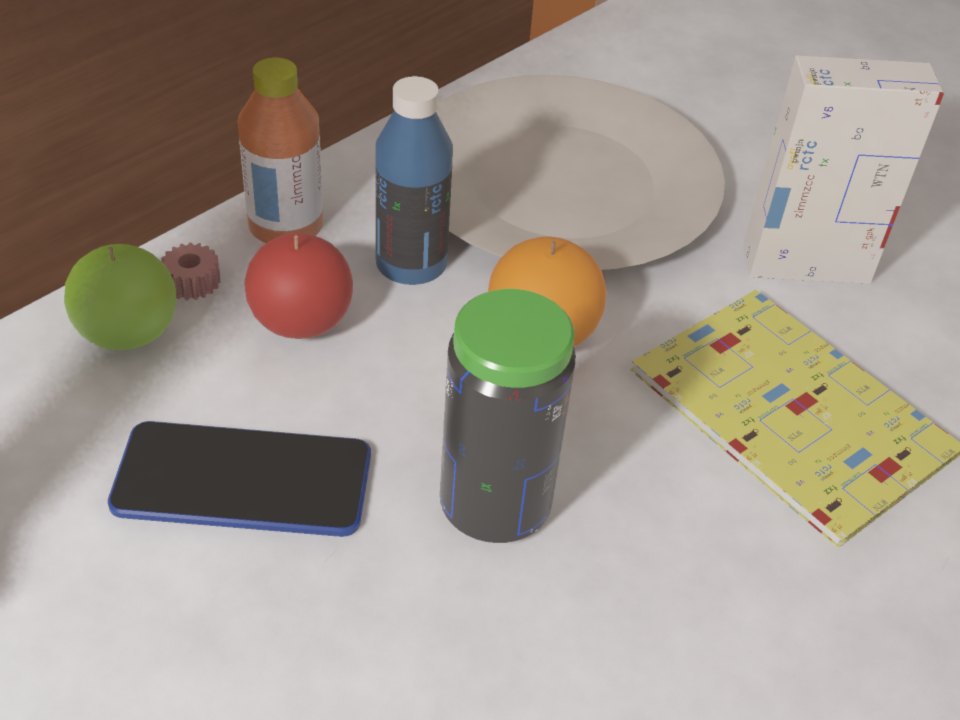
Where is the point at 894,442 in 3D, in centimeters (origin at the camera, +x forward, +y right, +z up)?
(80.9, 27.4, -5.5)

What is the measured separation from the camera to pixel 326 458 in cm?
77.2

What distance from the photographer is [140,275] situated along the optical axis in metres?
0.801

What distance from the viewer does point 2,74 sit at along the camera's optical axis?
3.836 ft

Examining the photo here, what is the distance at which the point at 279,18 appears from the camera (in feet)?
4.583

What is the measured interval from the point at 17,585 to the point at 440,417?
27.9 centimetres

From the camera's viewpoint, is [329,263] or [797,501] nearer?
[797,501]

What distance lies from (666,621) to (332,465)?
8.90 inches

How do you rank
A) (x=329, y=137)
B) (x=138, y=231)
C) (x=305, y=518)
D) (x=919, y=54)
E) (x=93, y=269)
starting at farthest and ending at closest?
(x=329, y=137)
(x=138, y=231)
(x=919, y=54)
(x=93, y=269)
(x=305, y=518)

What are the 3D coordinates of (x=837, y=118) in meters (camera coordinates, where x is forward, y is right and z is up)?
(0.825, 0.241, 0.163)

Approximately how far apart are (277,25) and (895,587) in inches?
38.23

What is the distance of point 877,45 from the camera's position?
1178mm

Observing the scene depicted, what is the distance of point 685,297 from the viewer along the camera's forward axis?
0.910m

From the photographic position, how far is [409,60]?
161.0cm

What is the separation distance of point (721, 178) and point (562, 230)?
0.465 feet

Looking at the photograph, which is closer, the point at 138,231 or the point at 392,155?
the point at 392,155

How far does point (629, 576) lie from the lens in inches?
28.86
